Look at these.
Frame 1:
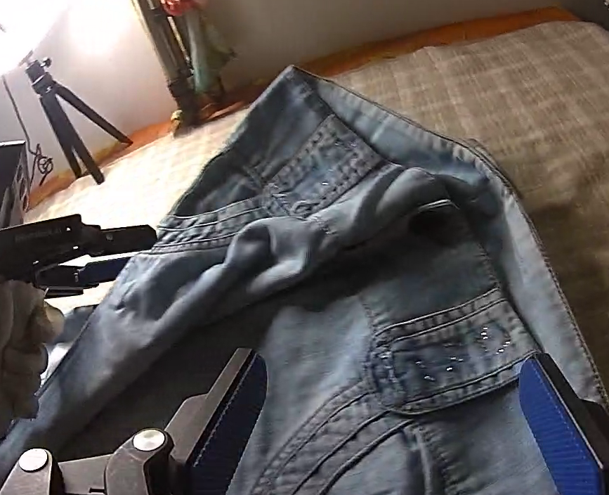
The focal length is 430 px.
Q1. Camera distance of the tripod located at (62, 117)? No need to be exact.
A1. The tripod located at (62, 117) has a depth from the camera of 53 cm.

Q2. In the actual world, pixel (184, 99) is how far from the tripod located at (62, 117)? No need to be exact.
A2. The estimated distance from the tripod located at (62, 117) to pixel (184, 99) is 19 cm.

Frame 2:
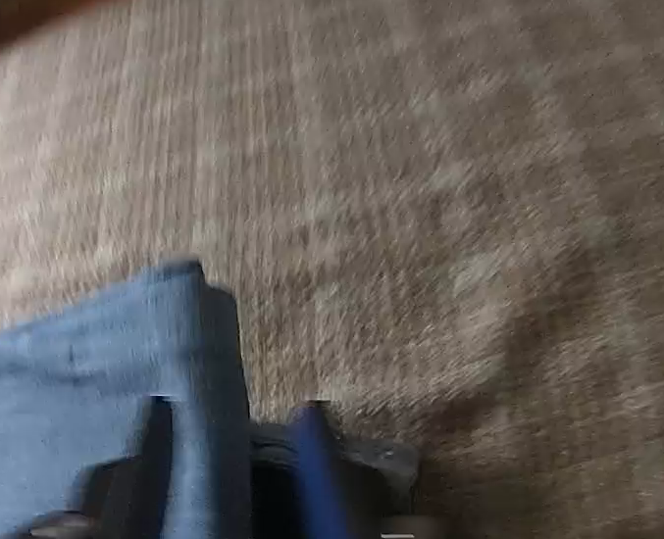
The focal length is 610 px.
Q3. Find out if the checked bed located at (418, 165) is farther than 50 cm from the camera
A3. Nope.

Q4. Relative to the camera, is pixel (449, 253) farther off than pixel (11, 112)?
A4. Nope.

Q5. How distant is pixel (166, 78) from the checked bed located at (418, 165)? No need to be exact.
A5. The checked bed located at (418, 165) and pixel (166, 78) are 15 cm apart.

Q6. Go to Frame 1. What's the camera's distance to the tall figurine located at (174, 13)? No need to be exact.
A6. The depth of the tall figurine located at (174, 13) is 45 cm.

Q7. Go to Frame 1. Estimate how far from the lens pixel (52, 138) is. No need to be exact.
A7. Pixel (52, 138) lies at roughly 65 cm from the camera.

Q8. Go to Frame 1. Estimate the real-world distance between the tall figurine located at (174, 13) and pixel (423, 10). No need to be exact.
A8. The direct distance between the tall figurine located at (174, 13) and pixel (423, 10) works out to 32 cm.

